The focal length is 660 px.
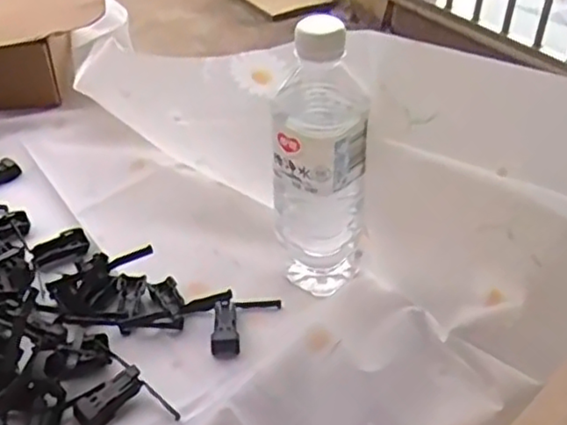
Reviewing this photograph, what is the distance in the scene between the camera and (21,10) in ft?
2.381

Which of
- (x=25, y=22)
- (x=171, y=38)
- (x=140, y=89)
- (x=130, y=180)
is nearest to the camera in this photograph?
(x=140, y=89)

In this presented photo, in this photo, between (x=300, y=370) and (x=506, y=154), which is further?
(x=300, y=370)

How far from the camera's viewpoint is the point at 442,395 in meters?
0.400

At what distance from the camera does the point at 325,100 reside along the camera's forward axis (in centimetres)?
48.2

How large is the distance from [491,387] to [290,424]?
0.123 m

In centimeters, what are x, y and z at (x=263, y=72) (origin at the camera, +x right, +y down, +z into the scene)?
(-1.4, -10.2, 48.6)

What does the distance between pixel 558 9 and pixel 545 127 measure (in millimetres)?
1877

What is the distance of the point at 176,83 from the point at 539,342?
32.9 cm

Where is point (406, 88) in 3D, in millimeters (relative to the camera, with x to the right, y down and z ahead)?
(76, -77, 411)

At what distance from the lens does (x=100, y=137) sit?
0.686 metres

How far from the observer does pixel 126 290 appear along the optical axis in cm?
51.7

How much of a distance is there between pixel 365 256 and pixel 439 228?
0.092m

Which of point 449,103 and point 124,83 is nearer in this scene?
point 449,103

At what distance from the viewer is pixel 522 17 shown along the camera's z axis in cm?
188.4

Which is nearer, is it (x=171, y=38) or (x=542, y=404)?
(x=542, y=404)

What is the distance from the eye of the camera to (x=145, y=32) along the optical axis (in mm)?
2032

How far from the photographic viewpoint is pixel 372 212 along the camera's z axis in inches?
19.25

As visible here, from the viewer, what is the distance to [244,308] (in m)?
0.508

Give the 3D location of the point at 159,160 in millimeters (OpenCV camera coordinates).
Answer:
(-119, -50, 637)

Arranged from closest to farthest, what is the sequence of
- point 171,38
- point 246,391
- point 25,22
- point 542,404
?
point 246,391, point 25,22, point 542,404, point 171,38

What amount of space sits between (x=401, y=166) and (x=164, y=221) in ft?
0.770

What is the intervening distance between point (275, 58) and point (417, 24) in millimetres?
1847
